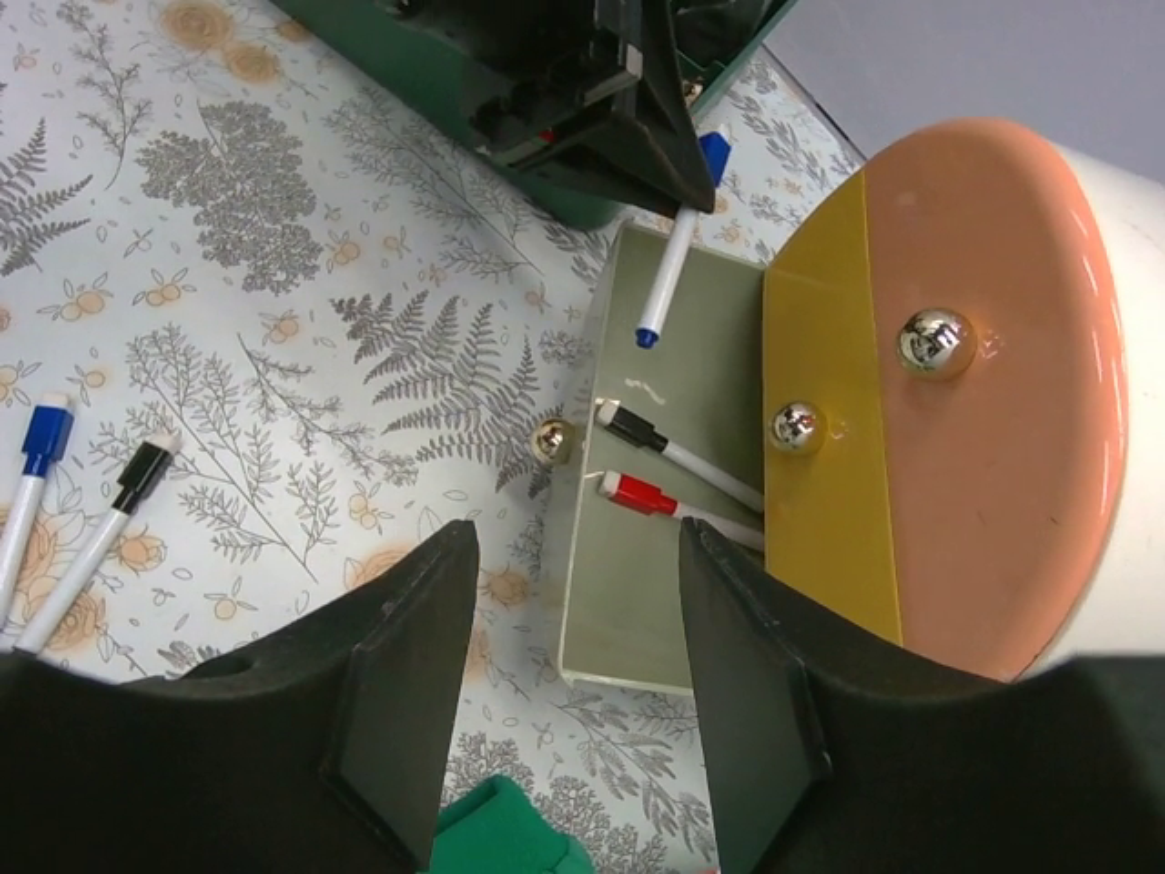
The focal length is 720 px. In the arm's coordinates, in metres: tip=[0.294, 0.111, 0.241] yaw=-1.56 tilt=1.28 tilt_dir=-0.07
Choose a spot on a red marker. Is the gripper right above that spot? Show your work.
Red marker: pixel (625, 490)
Going straight down, the gripper lands at: (451, 655)
Error right in the picture ≈ 0.078 m
Error up in the picture ≈ 0.081 m
Picture right, in the arm's axes = (cos(yaw), sin(yaw)) = (cos(-1.56), sin(-1.56)) = (0.011, -1.000)
Picture up, in the arm's axes = (-sin(yaw), cos(yaw)) = (1.000, 0.011)
Move = error right × picture right + error up × picture up = 0.078 × (0.011, -1.000) + 0.081 × (1.000, 0.011) = (0.082, -0.077) m
Target = tip + move = (0.294, 0.111) + (0.082, -0.077) = (0.376, 0.034) m
Distance to move = √(0.082² + (-0.077)²) = 0.112 m
Lined up (within 0.02 m)? 0.112 ≥ 0.02, so no
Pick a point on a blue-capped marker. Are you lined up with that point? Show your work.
Blue-capped marker: pixel (714, 144)
Going straight down, the gripper lands at: (451, 655)
Error right in the picture ≈ 0.080 m
Error up in the picture ≈ 0.202 m
Picture right, in the arm's axes = (cos(yaw), sin(yaw)) = (cos(-1.56), sin(-1.56)) = (0.011, -1.000)
Picture up, in the arm's axes = (-sin(yaw), cos(yaw)) = (1.000, 0.011)
Move = error right × picture right + error up × picture up = 0.080 × (0.011, -1.000) + 0.202 × (1.000, 0.011) = (0.203, -0.078) m
Target = tip + move = (0.294, 0.111) + (0.203, -0.078) = (0.497, 0.033) m
Distance to move = √(0.203² + (-0.078)²) = 0.217 m
Lined up (within 0.02 m)? 0.217 ≥ 0.02, so no
